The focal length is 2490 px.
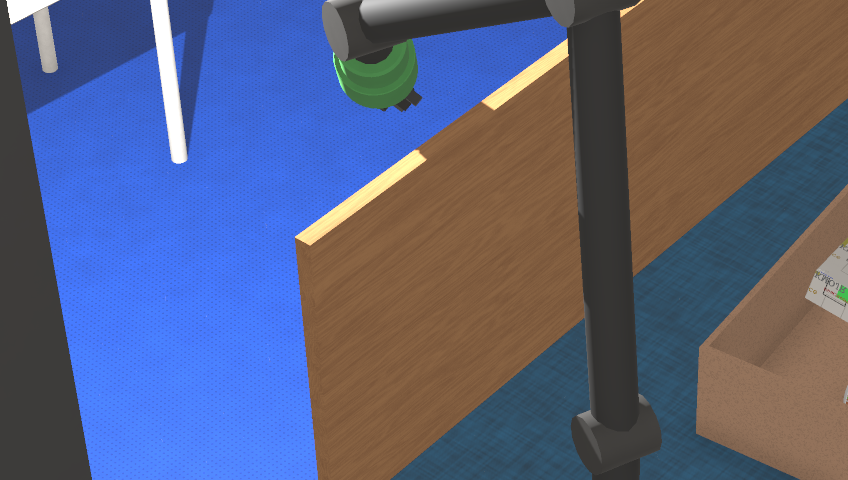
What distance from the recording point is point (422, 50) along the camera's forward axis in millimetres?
4520

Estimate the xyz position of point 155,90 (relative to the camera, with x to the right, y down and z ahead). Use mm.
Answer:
(-480, -267, 4459)

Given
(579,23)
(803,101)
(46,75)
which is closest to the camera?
(579,23)

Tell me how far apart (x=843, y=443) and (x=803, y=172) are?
1.741 feet

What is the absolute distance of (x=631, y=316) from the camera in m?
2.25

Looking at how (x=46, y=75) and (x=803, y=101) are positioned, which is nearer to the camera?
(x=803, y=101)

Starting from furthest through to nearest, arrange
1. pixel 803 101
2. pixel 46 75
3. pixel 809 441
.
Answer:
pixel 46 75
pixel 803 101
pixel 809 441

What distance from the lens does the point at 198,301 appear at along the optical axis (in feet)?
13.15

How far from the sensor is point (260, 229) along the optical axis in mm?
4144

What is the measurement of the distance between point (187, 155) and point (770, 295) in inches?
74.24

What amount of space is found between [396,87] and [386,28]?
0.18 meters

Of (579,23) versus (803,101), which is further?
(803,101)

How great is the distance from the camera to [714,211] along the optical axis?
285.7 centimetres

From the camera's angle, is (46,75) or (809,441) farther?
(46,75)

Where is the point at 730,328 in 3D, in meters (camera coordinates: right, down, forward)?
(0.312, 0.090, 2.537)

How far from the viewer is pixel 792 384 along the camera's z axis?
245.6 cm

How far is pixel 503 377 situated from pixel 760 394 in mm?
350

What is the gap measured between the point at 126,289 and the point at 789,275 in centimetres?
166.1

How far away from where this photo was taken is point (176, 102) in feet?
13.82

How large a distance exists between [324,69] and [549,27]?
0.42 metres

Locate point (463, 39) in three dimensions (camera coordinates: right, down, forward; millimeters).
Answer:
(72, -365, 4541)

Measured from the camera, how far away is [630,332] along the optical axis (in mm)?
2255

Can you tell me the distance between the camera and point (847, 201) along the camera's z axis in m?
2.69
